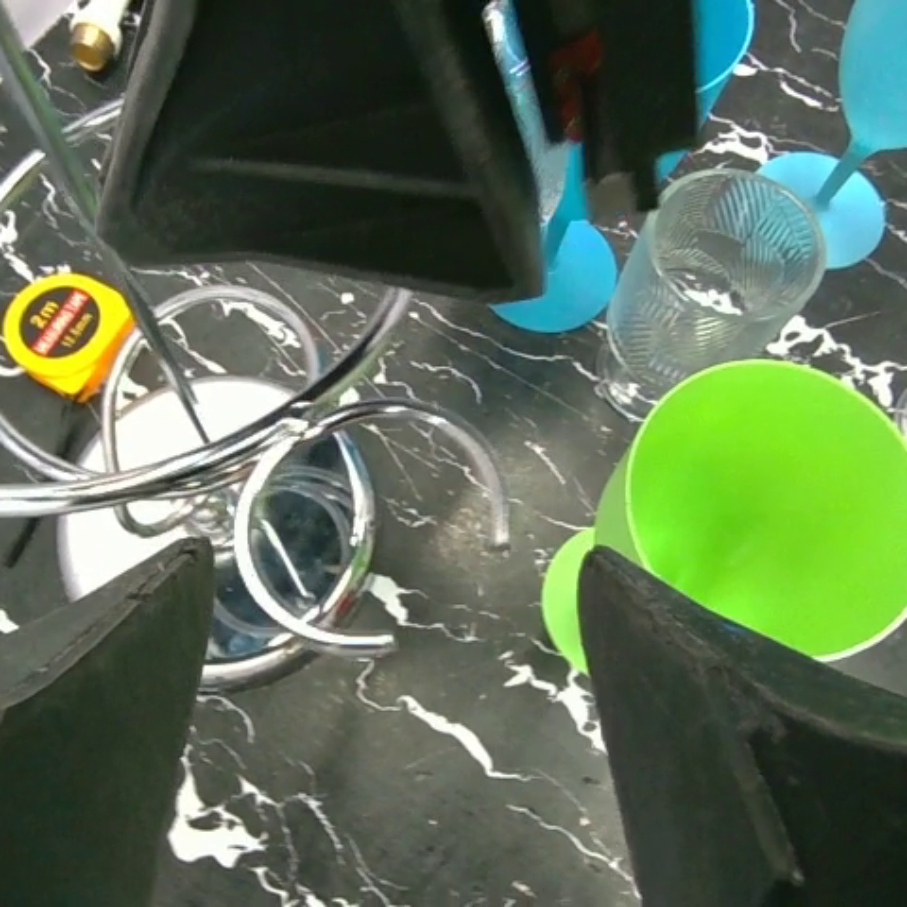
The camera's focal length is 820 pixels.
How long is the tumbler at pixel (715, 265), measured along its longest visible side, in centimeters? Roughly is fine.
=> 12
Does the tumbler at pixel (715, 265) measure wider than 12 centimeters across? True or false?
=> False
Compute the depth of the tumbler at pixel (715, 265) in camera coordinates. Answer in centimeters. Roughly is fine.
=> 34
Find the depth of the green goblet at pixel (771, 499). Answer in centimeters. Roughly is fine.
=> 27
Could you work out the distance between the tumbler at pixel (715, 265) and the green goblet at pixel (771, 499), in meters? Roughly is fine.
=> 0.12
